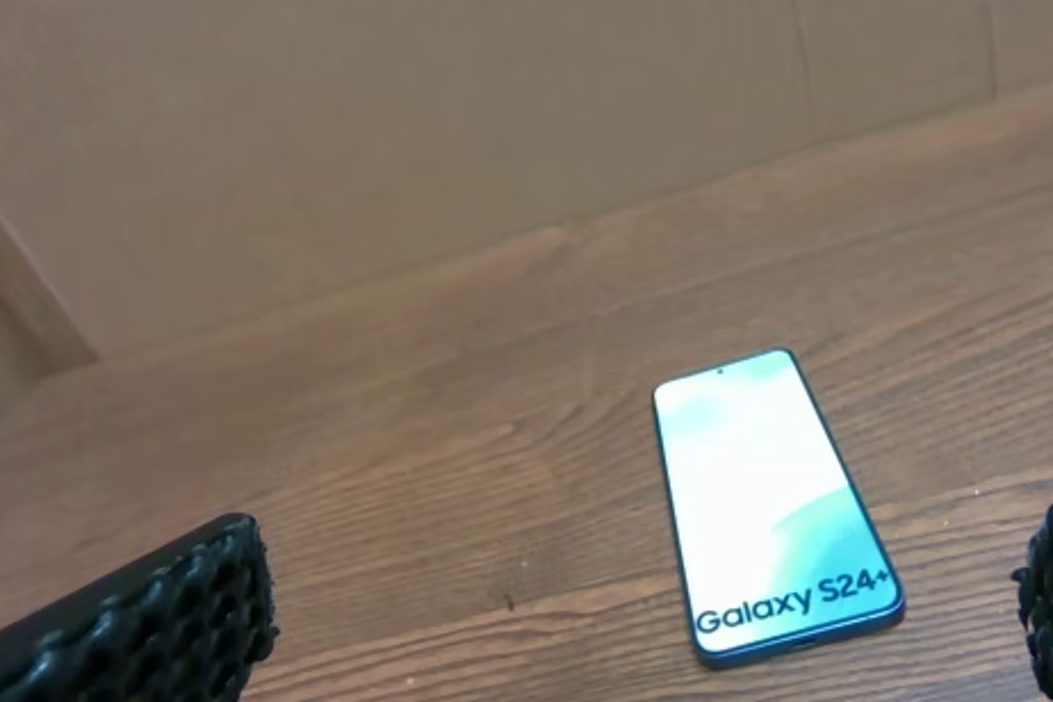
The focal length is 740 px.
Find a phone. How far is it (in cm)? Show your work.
Location: (789, 575)
Edge pixels: (674, 527), (851, 482)
Apparent size = √((851 − 674)² + (527 − 482)²) = 183 px
True size ≈ 7.3 cm
Depth = focal length × true size ÷ apparent size = 740 × 7.3 ÷ 183 = 29.5 cm
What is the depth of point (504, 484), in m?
0.369
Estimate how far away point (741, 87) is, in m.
0.587
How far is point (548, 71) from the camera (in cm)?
57.3
